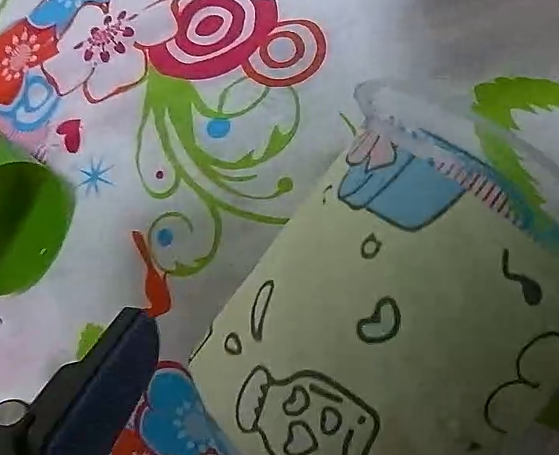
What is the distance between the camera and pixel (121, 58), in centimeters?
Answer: 19.3 cm
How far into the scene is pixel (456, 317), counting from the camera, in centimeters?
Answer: 6.5 cm
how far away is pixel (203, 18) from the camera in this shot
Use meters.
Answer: 0.184 m
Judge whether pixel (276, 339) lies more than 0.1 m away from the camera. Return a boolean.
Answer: false
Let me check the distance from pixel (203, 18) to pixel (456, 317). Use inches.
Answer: 6.5 in
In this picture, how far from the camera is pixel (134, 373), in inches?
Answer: 4.1 in
